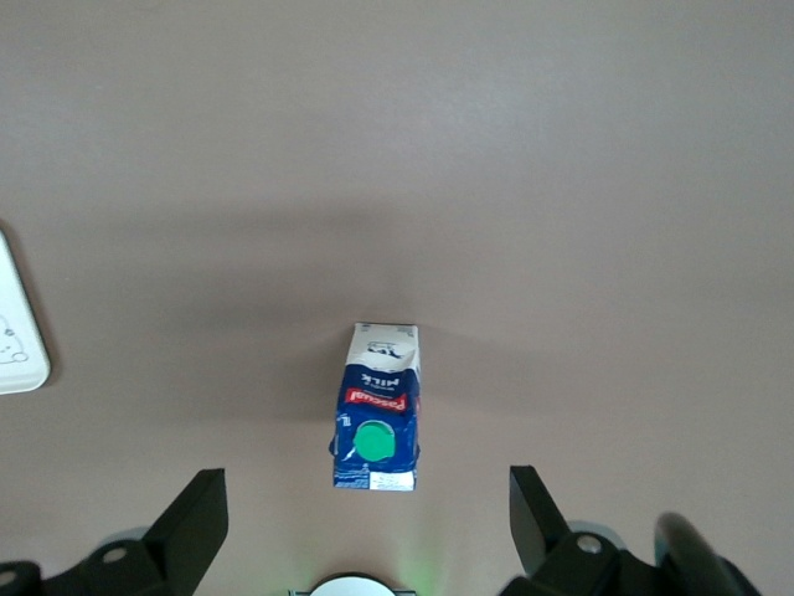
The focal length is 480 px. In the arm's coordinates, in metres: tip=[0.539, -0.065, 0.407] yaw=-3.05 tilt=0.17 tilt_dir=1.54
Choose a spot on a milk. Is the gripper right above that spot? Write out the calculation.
Milk: at (375, 424)
Spot straight below the gripper: (394, 252)
Offset right in the image ≈ -0.013 m
Offset up in the image ≈ -0.108 m
Image right, in the arm's axes = (cos(yaw), sin(yaw)) = (cos(-3.05), sin(-3.05)) = (-0.996, -0.091)
Image up, in the arm's axes = (-sin(yaw), cos(yaw)) = (0.091, -0.996)
Move = offset right × image right + offset up × image up = -0.013 × (-0.996, -0.091) + (-0.108) × (0.091, -0.996) = (0.003, 0.109) m
New position = tip + move = (0.539, -0.065) + (0.003, 0.109) = (0.542, 0.044) m
Distance to move = √(0.003² + 0.109²) = 0.109 m
Lined up (within 0.02 m)? 0.109 ≥ 0.02, so no
